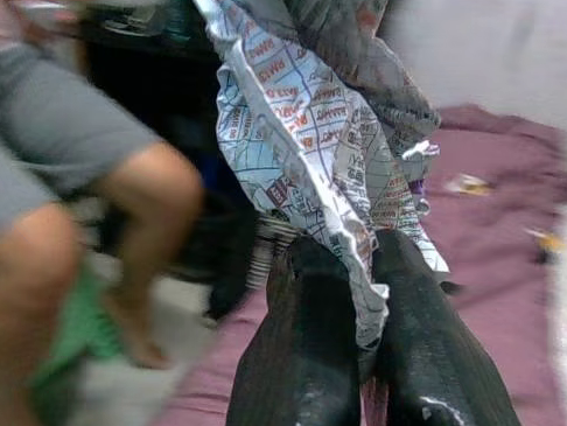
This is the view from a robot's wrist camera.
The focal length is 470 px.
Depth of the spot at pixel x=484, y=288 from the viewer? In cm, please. 68.0 centimetres
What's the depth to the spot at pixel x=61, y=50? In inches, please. 37.0 inches
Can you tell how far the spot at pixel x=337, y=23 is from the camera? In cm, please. 9.7 centimetres
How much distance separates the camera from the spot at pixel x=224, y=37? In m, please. 0.085 metres
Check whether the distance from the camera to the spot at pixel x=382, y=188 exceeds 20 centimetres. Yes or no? no
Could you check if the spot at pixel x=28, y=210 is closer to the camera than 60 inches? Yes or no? yes
